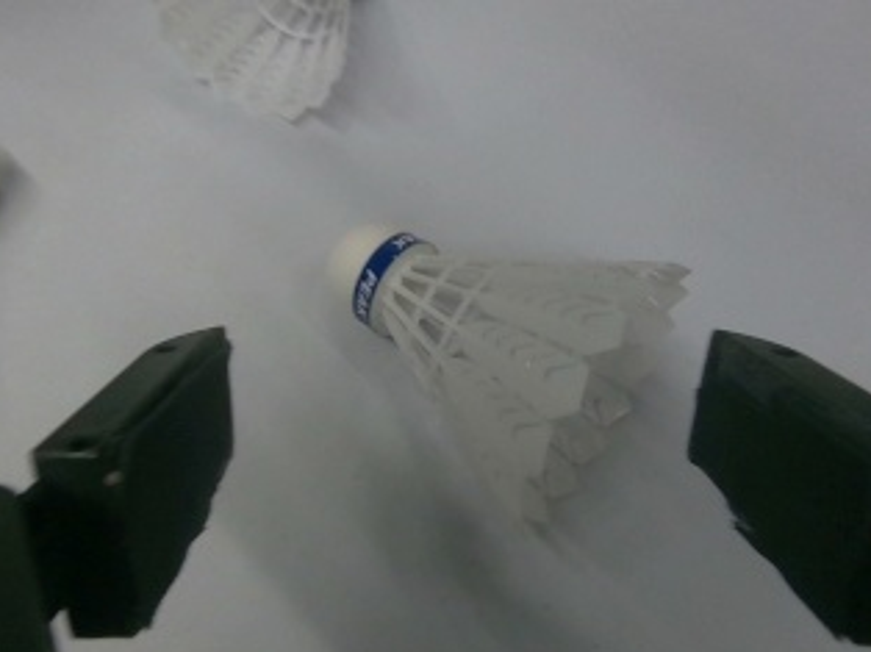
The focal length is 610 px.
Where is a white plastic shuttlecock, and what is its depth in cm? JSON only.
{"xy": [262, 48], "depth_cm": 19.9}
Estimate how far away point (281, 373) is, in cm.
16.0
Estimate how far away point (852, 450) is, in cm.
6.5
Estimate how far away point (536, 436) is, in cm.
10.4
